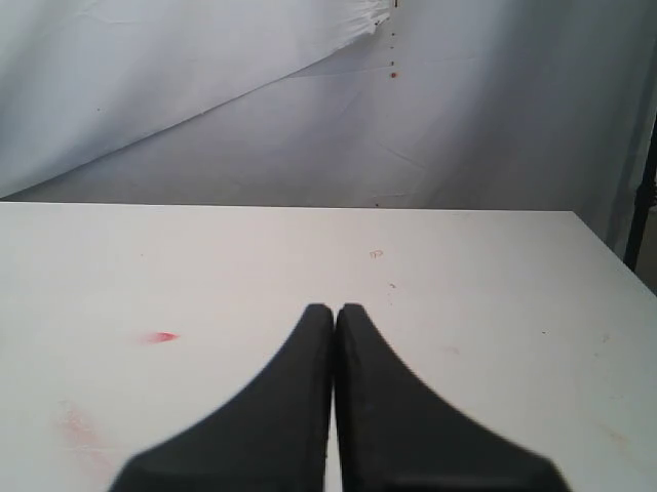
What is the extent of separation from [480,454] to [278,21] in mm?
879

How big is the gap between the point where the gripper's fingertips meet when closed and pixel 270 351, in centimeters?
32.9

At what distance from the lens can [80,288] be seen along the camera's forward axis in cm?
52.2

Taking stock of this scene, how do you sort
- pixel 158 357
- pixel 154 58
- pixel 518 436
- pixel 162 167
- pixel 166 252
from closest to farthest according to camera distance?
pixel 518 436 → pixel 158 357 → pixel 166 252 → pixel 154 58 → pixel 162 167

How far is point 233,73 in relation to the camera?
0.888 m

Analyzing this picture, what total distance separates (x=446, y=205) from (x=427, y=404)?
950 mm

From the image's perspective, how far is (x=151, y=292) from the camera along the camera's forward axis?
1.691 ft

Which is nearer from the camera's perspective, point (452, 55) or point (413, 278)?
point (413, 278)

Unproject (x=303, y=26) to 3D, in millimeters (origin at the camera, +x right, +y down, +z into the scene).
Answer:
(-40, -336, 853)

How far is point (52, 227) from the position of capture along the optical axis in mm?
648

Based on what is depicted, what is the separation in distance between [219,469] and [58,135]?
103.2 cm

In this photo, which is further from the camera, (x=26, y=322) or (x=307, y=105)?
(x=307, y=105)

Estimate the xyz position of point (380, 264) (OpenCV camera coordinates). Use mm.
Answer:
(59, 44, 568)

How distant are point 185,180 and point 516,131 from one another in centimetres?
63.1

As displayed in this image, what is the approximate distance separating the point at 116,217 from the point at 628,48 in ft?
2.844

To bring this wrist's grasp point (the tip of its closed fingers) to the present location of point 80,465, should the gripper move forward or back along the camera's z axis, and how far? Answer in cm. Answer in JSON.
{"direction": "forward", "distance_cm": 21.5}

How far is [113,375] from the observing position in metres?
0.411

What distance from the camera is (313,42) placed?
2.834ft

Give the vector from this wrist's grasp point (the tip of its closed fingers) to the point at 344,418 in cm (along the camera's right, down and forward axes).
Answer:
(0.1, 0.1, -3.0)

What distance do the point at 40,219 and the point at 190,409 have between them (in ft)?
1.380

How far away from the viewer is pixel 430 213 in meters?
0.693

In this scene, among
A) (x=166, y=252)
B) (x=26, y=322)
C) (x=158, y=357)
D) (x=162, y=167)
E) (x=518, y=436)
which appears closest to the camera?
(x=518, y=436)

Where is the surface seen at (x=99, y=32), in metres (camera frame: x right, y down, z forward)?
(-0.385, -0.327, 0.862)

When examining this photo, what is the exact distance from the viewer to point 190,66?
88.3cm

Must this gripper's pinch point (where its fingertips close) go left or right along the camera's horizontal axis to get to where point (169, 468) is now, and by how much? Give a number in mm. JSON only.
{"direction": "left", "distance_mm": 18}

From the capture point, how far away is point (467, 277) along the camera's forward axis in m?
0.545
